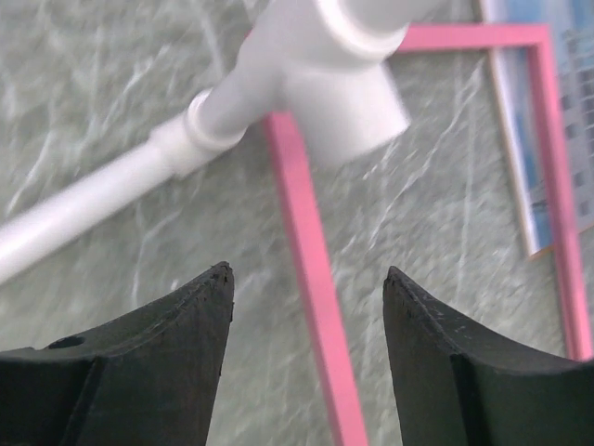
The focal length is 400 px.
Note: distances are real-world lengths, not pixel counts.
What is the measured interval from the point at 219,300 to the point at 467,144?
1.117 feet

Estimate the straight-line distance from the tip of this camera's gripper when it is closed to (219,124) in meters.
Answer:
0.105

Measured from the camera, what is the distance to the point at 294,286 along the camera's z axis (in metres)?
0.306

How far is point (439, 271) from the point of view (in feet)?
1.216

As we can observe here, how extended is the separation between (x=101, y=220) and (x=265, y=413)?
0.580 feet

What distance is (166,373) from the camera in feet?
0.287

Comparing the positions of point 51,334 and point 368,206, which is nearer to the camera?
point 51,334

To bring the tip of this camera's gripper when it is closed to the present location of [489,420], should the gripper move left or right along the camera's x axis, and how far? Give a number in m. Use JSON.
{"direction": "right", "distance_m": 0.023}

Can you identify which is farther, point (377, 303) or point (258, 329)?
point (377, 303)

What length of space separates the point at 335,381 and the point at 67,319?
184mm

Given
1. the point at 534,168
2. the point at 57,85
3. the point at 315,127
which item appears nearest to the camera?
the point at 315,127

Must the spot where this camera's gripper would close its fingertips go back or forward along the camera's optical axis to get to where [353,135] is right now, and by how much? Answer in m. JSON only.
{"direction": "back", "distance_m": 0.019}

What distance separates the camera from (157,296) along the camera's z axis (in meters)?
0.264

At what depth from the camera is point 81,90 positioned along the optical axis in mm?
248

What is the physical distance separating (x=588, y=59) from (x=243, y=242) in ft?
1.651

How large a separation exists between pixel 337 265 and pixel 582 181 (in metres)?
0.365

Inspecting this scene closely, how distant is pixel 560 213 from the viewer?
441 millimetres

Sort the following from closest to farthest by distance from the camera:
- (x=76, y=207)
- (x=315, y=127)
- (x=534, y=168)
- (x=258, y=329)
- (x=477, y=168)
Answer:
1. (x=315, y=127)
2. (x=76, y=207)
3. (x=258, y=329)
4. (x=477, y=168)
5. (x=534, y=168)

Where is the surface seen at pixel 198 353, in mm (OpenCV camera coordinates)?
(-26, 34, 107)

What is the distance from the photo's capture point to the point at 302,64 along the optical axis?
0.413 feet

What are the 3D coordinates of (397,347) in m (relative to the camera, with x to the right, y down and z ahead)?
(0.030, 0.036, 0.115)

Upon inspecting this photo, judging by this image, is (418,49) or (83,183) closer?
(83,183)

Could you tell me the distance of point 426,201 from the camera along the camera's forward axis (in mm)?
365

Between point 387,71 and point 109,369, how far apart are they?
0.340 metres

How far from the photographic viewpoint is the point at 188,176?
27.4 cm

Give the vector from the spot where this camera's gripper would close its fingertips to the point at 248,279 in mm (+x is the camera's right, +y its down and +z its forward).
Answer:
(-39, 22, 142)

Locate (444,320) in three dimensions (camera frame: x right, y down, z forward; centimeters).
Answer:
(3.4, 2.3, 9.1)
